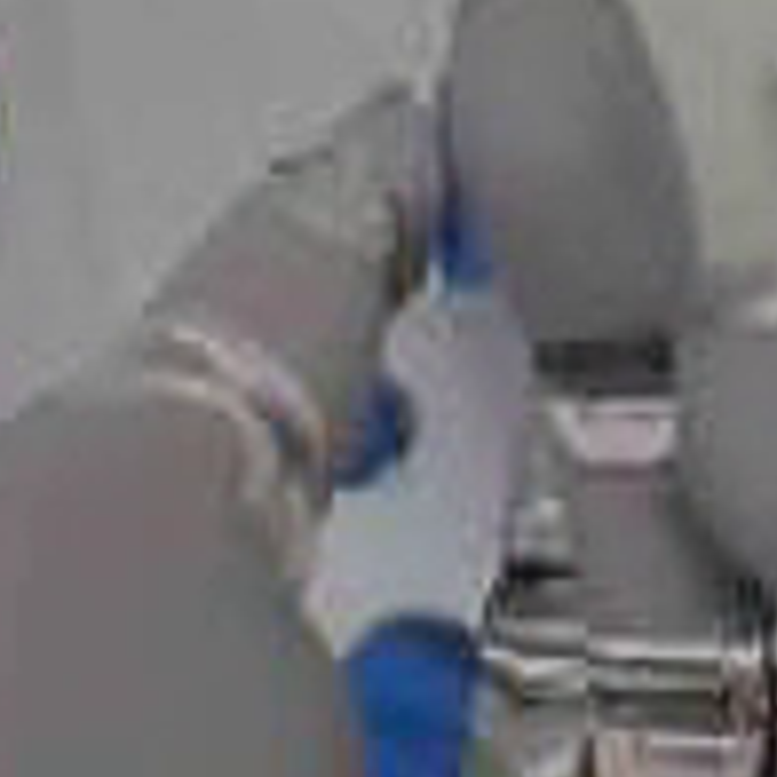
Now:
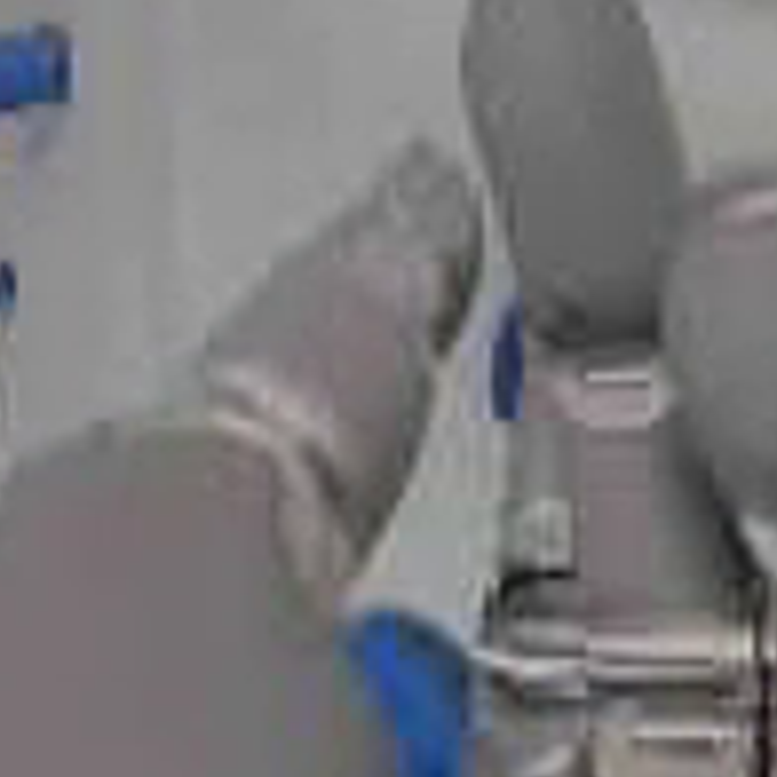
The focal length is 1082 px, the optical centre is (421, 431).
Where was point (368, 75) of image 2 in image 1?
[308, 15]
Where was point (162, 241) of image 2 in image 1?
[96, 265]
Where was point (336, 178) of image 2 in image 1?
[284, 140]
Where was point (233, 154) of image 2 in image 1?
[164, 147]
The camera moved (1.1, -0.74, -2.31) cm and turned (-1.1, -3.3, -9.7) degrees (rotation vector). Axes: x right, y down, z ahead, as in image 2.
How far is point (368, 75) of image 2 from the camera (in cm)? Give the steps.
Match in image 1: (308, 15)
Lens distortion: too large to triangulate
Depth ≈ 19.8 cm
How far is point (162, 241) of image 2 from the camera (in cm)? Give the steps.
Match in image 1: (96, 265)
Lens distortion: too large to triangulate
Depth ≈ 25.6 cm
